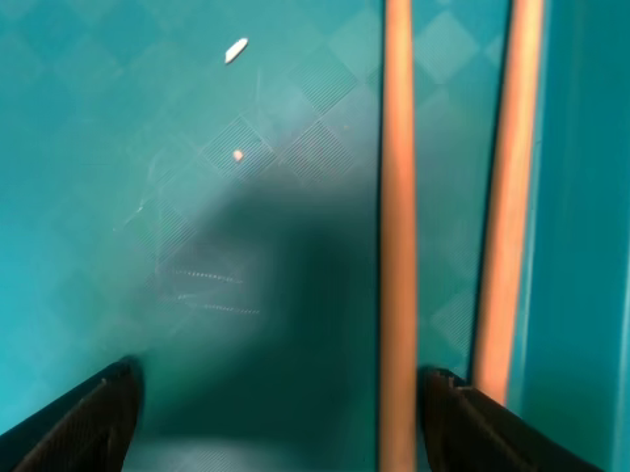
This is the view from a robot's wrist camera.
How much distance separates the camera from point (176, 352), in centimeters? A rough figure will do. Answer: Point (176, 352) sits about 10 centimetres away.
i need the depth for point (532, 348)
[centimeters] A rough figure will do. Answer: The depth is 10 centimetres.
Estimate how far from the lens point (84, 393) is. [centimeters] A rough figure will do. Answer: It's roughly 7 centimetres from the lens.
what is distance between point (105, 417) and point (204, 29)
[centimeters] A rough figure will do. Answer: Looks like 9 centimetres.
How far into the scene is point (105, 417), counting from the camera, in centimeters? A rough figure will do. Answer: Approximately 8 centimetres.
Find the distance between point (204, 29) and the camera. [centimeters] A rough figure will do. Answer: Depth: 10 centimetres.
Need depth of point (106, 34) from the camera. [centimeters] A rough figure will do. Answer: It's about 9 centimetres away.
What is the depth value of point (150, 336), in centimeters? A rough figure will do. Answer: Somewhere near 10 centimetres.
